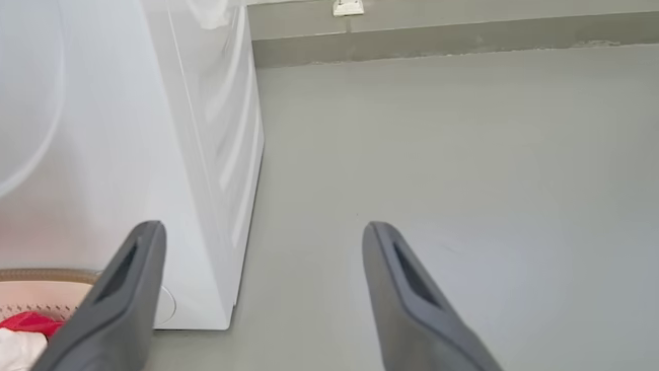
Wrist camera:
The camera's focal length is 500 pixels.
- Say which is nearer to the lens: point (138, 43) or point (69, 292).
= point (138, 43)
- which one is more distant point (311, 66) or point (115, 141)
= point (311, 66)
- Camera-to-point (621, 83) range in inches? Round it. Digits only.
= 44
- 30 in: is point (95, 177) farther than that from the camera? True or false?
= False
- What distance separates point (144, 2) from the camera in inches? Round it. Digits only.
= 14
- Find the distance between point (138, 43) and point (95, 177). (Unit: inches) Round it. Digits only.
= 6
